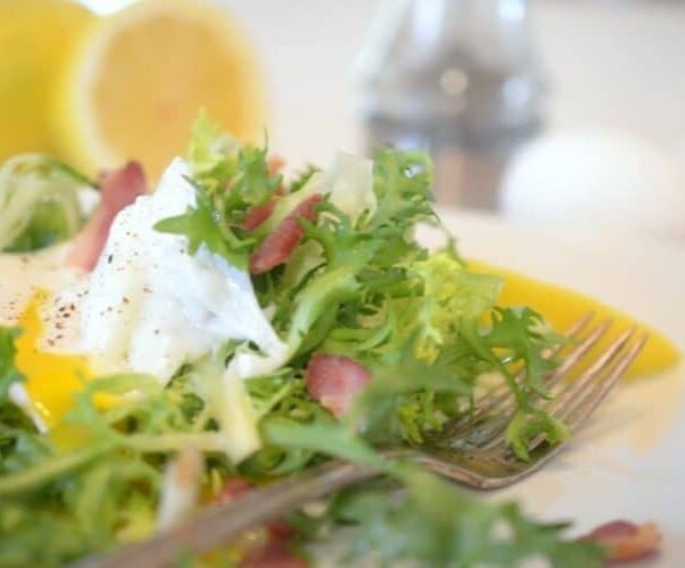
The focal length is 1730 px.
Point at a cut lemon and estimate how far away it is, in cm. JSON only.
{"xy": [578, 306], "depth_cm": 42.7}
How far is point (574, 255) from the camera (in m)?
0.494
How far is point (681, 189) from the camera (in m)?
0.567
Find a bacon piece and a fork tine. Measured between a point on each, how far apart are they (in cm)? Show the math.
Bacon piece: at (106, 213), depth ≈ 42.9 cm
Fork tine: at (508, 409), depth ≈ 38.1 cm
Difference in the image plane ≈ 10.5 cm
Depth difference = 42.9 - 38.1 = 4.8 cm
Straight-line distance = √(difference in the image plane² + depth difference²) = √(10.5² + 4.8²) = 11.5 cm
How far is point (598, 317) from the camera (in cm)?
42.6
